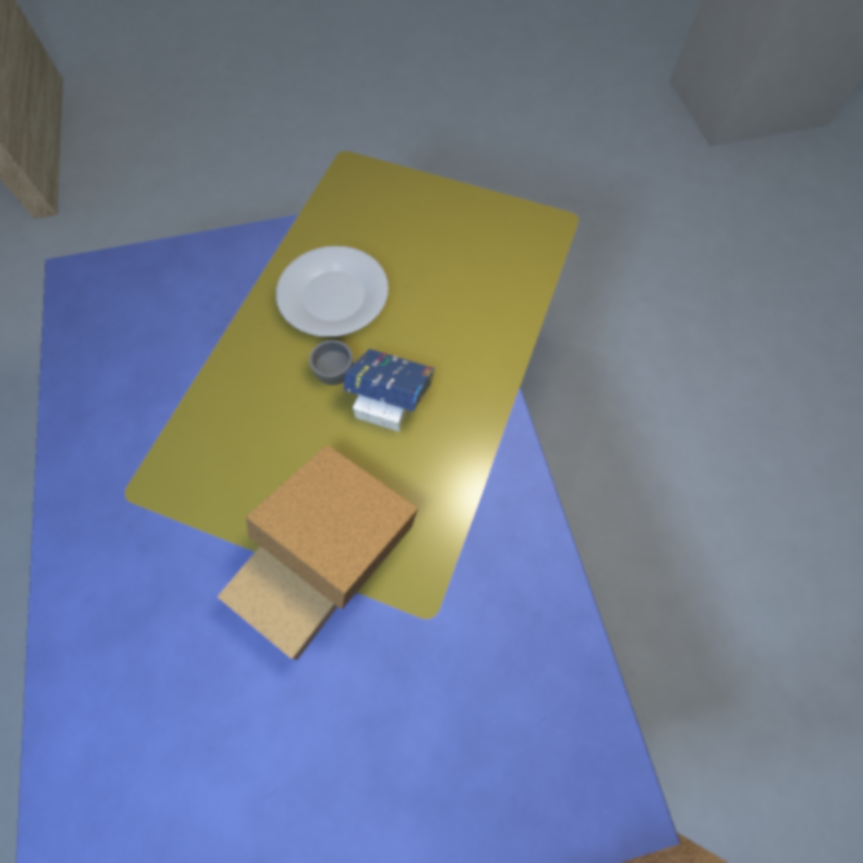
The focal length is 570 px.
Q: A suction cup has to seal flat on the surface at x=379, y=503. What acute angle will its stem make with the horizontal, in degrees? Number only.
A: 72
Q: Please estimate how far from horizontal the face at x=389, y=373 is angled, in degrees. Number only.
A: 34
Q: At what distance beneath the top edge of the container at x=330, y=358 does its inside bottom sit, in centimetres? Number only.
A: 2.0
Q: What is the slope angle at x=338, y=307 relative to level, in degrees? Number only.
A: 0
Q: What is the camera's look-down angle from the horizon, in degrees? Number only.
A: 66
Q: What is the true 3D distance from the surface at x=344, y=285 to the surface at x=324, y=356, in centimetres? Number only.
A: 12.0
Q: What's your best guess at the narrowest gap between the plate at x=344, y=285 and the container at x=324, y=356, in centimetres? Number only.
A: 1.3
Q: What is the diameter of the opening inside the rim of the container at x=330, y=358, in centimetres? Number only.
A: 4.8
